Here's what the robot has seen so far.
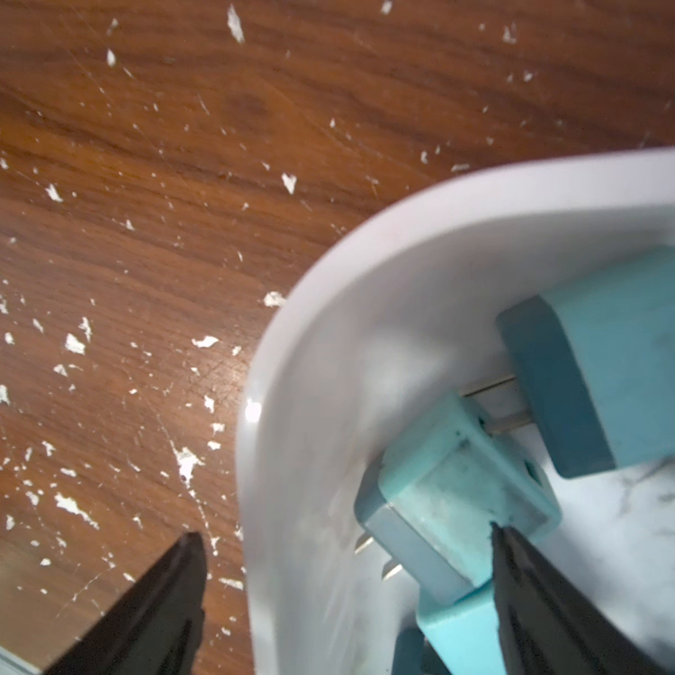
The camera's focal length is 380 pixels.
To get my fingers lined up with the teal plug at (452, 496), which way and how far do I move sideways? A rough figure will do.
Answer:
3 centimeters to the right
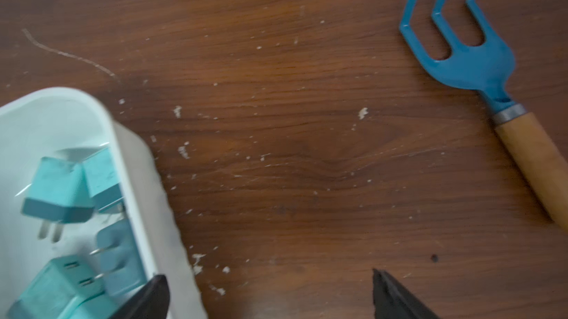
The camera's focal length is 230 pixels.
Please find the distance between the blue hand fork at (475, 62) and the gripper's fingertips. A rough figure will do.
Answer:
24 centimeters
